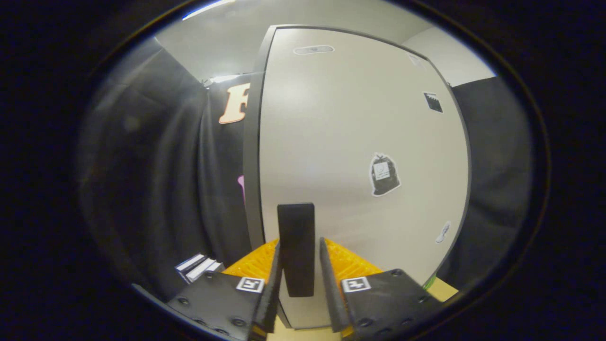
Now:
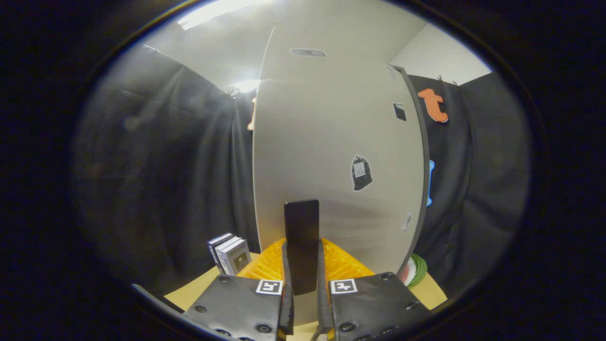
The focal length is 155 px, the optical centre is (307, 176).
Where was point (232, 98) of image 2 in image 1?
[205, 88]
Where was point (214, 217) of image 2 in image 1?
[181, 231]
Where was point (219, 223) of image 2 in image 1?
[188, 238]
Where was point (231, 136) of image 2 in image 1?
[200, 131]
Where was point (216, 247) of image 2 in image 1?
[187, 274]
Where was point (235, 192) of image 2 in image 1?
[203, 199]
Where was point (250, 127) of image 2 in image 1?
[222, 120]
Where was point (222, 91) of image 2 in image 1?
[195, 80]
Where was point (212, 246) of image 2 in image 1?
[182, 273]
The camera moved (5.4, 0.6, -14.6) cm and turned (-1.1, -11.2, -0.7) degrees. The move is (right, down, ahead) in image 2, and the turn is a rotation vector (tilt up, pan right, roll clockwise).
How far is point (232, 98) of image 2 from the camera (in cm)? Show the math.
Same point in image 1: (205, 88)
Lens distortion: too large to triangulate
Depth ≈ 97.8 cm
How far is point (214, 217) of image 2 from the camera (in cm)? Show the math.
Same point in image 1: (181, 231)
Lens distortion: too large to triangulate
Depth ≈ 80.6 cm
